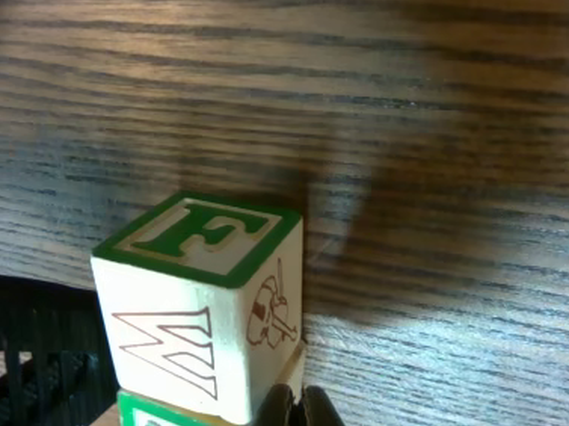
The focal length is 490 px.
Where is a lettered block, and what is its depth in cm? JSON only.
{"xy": [196, 268], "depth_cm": 8.0}
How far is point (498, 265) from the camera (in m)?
0.088
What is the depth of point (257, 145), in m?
0.095
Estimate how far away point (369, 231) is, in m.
0.094
